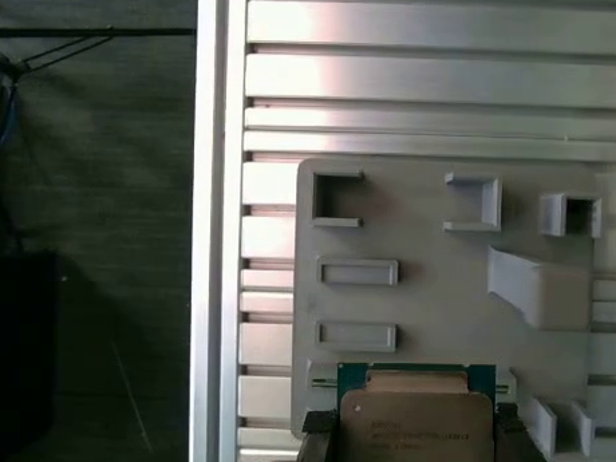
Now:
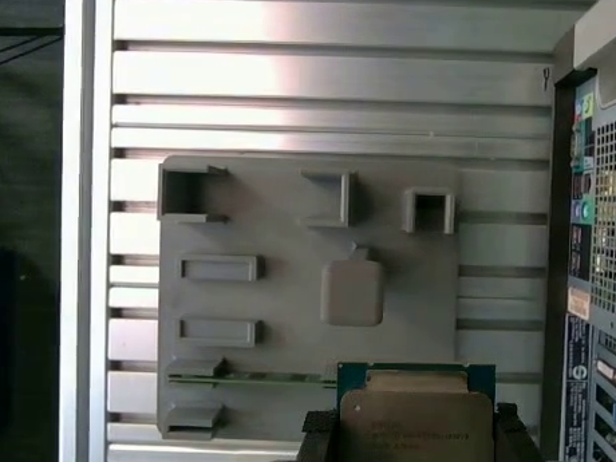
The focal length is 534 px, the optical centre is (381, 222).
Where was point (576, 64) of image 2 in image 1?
out of view
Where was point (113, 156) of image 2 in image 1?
[244, 159]
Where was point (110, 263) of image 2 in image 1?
[241, 266]
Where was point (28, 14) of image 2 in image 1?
[70, 15]
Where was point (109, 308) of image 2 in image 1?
[240, 312]
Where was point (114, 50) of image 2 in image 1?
[247, 53]
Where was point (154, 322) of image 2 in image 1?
[288, 326]
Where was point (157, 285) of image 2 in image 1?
[291, 289]
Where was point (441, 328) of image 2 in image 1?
[574, 332]
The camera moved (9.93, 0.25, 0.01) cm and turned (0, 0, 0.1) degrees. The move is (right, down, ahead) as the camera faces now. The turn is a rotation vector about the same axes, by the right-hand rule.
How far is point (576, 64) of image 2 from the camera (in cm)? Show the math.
Match in image 1: out of view, so can't triangulate
Depth by eye ≈ 33.1 cm
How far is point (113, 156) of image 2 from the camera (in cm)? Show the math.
Match in image 1: (244, 159)
Lens distortion: small
Without the rotation = (244, 159) rotated by (0, 0, -0.1) degrees = (244, 159)
Shift in x = 244 − 113 = 131 px
Pixels from centre = 244 − 381 = -137 px
Depth = (focal length × move right − pixels from centre × move ahead) ÷ shift = (534 × 9.93 − (-137) × 0.01) ÷ 131 = (5302.62 − (-1.37)) ÷ 131 = 5303.99 ÷ 131 = 40.5 cm
